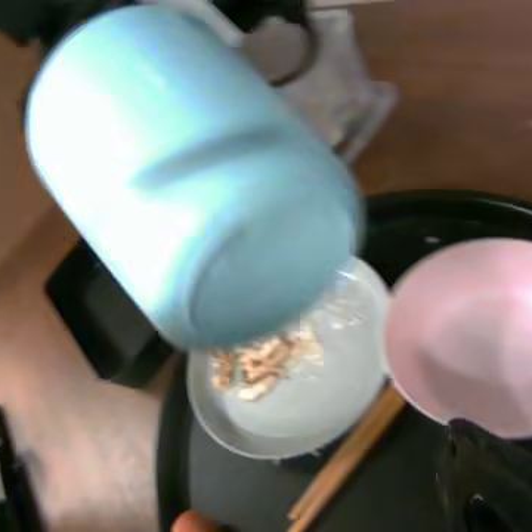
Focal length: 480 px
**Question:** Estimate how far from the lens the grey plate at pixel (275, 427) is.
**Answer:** 37.4 centimeters

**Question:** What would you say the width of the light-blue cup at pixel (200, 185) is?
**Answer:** 6.1 centimeters

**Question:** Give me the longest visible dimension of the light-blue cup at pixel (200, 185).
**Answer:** 10.0 centimeters

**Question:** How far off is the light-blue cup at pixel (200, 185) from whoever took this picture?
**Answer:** 10.9 centimeters

